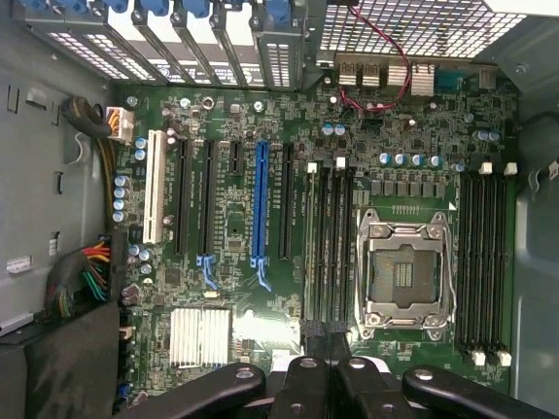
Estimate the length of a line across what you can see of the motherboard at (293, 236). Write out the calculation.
Actual size ≈ 30.7 cm
Edges: (130, 239), (513, 234)
Apparent size = √((513 - 130)² + (239 - 234)²) = 383 px
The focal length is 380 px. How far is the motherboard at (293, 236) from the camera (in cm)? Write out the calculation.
Distance = focal length × actual size / apparent size = 380 × 30.7 / 383 = 30.5 cm
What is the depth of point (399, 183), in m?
0.304
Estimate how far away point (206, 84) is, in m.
0.300
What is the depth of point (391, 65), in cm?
28.2
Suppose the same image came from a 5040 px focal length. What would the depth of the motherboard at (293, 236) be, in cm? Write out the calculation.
Distance = focal length × actual size / apparent size = 5040 × 30.7 / 383 = 404.0 cm
